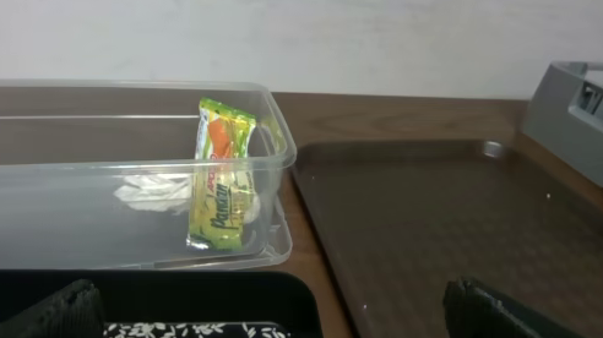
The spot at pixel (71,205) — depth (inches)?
The z-distance from the camera to the spot at pixel (71,205) is 9.6 inches.

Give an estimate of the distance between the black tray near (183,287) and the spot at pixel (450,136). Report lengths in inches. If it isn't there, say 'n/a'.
The 3D distance between the black tray near (183,287) and the spot at pixel (450,136) comes to 16.9 inches.

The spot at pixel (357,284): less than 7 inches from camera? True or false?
false

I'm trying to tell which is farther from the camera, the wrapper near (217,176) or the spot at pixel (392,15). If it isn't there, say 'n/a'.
Comparing the spot at pixel (392,15) and the wrapper near (217,176), the more distant object is the spot at pixel (392,15).

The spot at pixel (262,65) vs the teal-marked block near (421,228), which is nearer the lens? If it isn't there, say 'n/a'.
n/a

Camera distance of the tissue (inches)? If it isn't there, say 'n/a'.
The tissue lies at roughly 10.2 inches from the camera.

